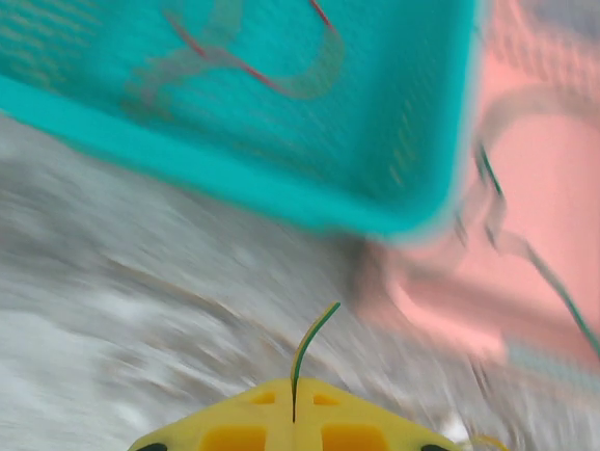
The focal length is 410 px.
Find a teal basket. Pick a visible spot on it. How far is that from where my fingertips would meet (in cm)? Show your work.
Where the fingertips would meet: pixel (293, 403), depth: about 9.3 cm
Teal basket: pixel (355, 155), depth: about 30.4 cm
Forward = object depth - fingertip depth = 30.4 - 9.3 = 21.1 cm
Right of the fingertips: about 4.9 cm
Down from the fingertips: about -10.6 cm
Total distance = sqrt(forward^2 + right^2 + down^2) = sqrt(21.1^2 + 4.9^2 + (-10.6)^2) = 24.1 cm
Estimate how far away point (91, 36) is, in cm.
28.1
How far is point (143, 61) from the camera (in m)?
0.30
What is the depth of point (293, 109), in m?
0.31
